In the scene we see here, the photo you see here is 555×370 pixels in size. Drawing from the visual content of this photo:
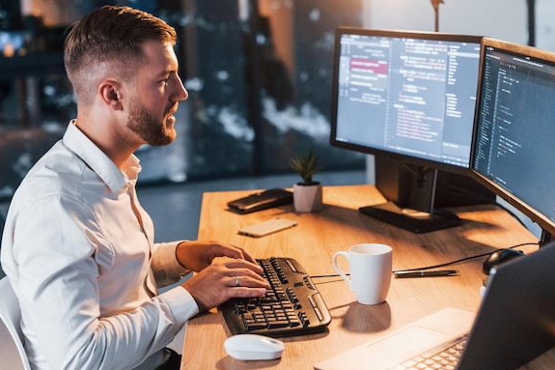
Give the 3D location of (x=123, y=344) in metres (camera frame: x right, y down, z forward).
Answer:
(-0.29, 0.29, 1.43)

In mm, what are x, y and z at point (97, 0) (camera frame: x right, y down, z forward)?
(-1254, -1281, 5397)

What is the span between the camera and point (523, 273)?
109cm

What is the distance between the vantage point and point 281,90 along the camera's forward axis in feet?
19.3

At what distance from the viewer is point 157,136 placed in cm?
167

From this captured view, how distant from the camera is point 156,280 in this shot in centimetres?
193

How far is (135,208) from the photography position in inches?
68.2

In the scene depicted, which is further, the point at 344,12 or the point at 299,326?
the point at 344,12

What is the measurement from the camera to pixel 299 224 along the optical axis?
7.08ft

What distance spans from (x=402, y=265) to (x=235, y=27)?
13.7 ft

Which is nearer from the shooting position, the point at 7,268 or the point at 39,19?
the point at 7,268

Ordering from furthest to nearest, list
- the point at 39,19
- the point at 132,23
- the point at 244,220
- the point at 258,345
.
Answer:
the point at 39,19, the point at 244,220, the point at 132,23, the point at 258,345

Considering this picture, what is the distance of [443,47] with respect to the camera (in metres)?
1.99

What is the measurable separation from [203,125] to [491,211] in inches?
152

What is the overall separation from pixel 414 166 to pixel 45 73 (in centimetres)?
377

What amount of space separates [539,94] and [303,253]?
0.67 metres

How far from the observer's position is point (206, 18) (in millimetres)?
5675

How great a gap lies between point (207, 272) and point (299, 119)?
4408 millimetres

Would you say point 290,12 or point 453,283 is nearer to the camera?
point 453,283

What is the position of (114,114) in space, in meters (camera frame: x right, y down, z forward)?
(-0.34, -0.15, 1.62)

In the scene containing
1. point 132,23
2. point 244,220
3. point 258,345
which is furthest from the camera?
point 244,220

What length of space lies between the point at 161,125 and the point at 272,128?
426 cm

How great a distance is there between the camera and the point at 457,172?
2.02 metres
